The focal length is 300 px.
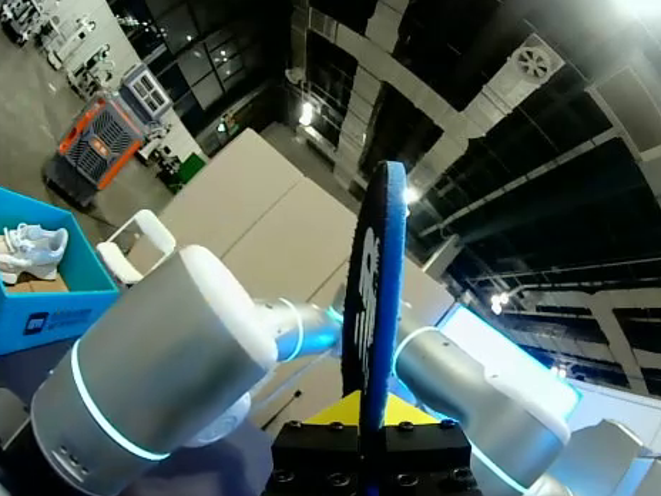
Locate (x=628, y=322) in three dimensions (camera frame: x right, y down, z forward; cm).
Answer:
(602.1, 137.9, 370.4)

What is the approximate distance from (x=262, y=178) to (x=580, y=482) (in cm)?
256.5

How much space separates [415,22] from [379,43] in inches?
29.63

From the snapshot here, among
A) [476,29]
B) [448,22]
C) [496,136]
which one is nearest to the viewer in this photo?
[476,29]

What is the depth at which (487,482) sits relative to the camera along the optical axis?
20.1 cm

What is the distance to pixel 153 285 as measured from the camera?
0.150 metres

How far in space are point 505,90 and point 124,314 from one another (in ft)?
14.998

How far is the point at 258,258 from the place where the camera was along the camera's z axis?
223.9 centimetres

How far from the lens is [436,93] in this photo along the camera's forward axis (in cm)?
423.2

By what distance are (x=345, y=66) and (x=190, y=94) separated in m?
3.879

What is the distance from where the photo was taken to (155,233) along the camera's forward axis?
195.6 centimetres

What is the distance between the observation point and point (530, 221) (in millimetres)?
4721

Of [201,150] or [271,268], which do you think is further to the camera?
[201,150]

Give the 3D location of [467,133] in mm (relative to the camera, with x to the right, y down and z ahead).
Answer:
(2182, -1953, 4343)

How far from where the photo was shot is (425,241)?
7.724 metres

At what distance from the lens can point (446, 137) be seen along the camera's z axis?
188.63 inches

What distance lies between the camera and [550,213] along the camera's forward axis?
4251 millimetres

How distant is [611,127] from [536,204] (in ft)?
7.323

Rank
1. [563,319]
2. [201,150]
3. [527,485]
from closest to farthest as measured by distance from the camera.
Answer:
[527,485]
[563,319]
[201,150]

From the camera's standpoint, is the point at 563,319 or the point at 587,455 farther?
the point at 563,319

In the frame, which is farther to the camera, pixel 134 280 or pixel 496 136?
pixel 496 136

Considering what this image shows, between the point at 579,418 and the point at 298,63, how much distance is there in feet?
27.423

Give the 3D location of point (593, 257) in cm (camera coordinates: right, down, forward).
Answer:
(470.1, 4.0, 391.3)
